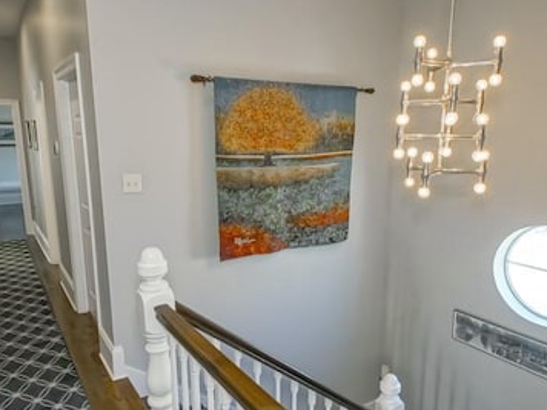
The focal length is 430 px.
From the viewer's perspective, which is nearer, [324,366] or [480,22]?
[480,22]

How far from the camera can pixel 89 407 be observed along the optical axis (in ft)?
7.73

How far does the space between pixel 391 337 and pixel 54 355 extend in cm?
275

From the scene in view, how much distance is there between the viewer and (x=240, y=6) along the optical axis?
2.74 meters

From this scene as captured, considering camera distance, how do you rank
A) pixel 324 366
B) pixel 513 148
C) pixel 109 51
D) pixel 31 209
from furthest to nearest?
pixel 31 209 → pixel 324 366 → pixel 513 148 → pixel 109 51

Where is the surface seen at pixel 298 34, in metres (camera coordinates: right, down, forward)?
(0.18, -1.19, 3.02)

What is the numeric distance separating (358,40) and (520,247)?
195cm

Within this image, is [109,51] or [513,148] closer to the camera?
[109,51]

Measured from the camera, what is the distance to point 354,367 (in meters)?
3.82

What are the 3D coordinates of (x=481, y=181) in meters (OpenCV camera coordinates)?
(0.96, -0.11, 1.98)

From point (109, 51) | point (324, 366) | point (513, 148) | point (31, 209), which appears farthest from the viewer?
point (31, 209)

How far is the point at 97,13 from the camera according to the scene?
2301 millimetres

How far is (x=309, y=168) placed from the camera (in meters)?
3.15

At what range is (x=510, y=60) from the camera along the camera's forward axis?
2.86 m

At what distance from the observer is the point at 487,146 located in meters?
3.03

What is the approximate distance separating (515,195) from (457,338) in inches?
47.8

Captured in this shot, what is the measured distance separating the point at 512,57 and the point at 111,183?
8.76ft

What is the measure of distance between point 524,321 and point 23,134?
6116 mm

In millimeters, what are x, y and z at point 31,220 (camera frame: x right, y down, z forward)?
(-3451, 224, 6132)

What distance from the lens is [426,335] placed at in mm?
3582

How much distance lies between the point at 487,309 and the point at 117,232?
8.60 feet

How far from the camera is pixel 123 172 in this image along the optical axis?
2464mm

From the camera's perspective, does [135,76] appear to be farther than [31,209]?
No
